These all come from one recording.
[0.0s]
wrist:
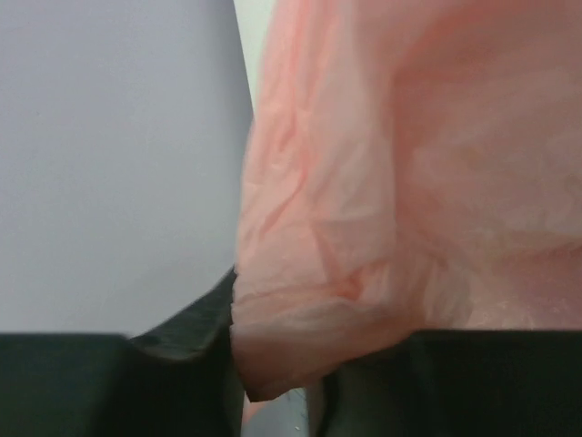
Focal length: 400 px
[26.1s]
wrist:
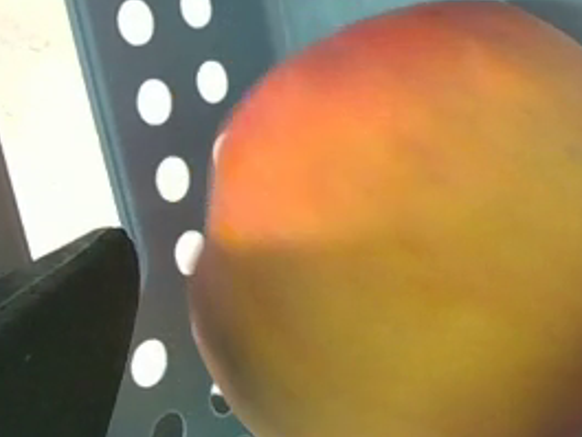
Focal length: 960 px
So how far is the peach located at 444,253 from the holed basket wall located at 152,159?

The real-world distance between the peach located at 444,253 and the holed basket wall located at 152,159 is approximately 2.9 inches.

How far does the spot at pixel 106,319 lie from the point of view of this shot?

Along the camera's viewing axis, the spot at pixel 106,319 is 5.6 inches out.

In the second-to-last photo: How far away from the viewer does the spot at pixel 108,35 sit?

The spot at pixel 108,35 has a depth from the camera of 22.0 inches.

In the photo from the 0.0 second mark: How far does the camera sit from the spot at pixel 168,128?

In camera coordinates, the spot at pixel 168,128 has a depth of 23.3 inches.

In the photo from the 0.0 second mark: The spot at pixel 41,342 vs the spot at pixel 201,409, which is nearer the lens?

Between the spot at pixel 41,342 and the spot at pixel 201,409, the one that comes first in depth is the spot at pixel 41,342.

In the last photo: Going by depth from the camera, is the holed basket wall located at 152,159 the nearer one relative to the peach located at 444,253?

nope

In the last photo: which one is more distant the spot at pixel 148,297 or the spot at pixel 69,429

Of the spot at pixel 148,297 and the spot at pixel 69,429, the one with the larger depth is the spot at pixel 148,297.

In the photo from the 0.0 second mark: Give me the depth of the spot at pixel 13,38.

From where the picture was taken, the spot at pixel 13,38 is about 20.0 inches away.

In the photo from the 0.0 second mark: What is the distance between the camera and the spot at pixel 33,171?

Judging by eye, the spot at pixel 33,171 is 20.3 inches from the camera.

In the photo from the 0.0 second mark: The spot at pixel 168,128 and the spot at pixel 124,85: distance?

The vector from the spot at pixel 168,128 to the spot at pixel 124,85 has a length of 3.4 inches.

